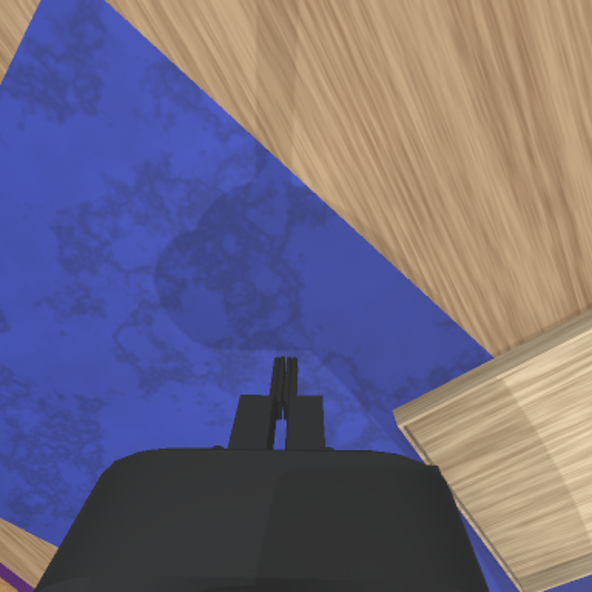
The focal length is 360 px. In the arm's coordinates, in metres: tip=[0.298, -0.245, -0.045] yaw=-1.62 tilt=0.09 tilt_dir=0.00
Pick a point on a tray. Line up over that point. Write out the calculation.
Tray: pixel (575, 437)
Spot straight below the gripper: (289, 340)
Error right in the picture ≈ 0.180 m
Error up in the picture ≈ -0.063 m
Picture right, in the arm's axes = (cos(yaw), sin(yaw)) = (cos(-1.62), sin(-1.62)) = (-0.049, -0.999)
Picture up, in the arm's axes = (-sin(yaw), cos(yaw)) = (0.999, -0.049)
Move = error right * picture right + error up * picture up = 0.180 * (-0.049, -0.999) + (-0.063) * (0.999, -0.049) = (-0.072, -0.177) m
Goal = tip + move = (0.298, -0.245) + (-0.072, -0.177) = (0.226, -0.422) m
Length of the move = sqrt((-0.072)^2 + (-0.177)^2) = 0.191 m
Lined up before the move (within 0.02 m)? 0.191 >= 0.02, so no
